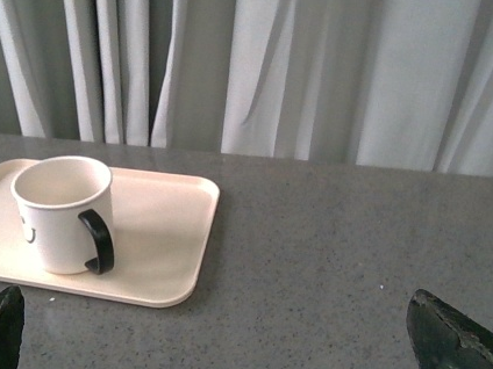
Hey, can you tell whether the handle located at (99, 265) is left or right of the gripper in this picture? -> Left.
Which way in the image, up or down, should the robot move the handle to put it at the mug? -> Up.
To line up with the mug, should the gripper head left or head right? -> Left.
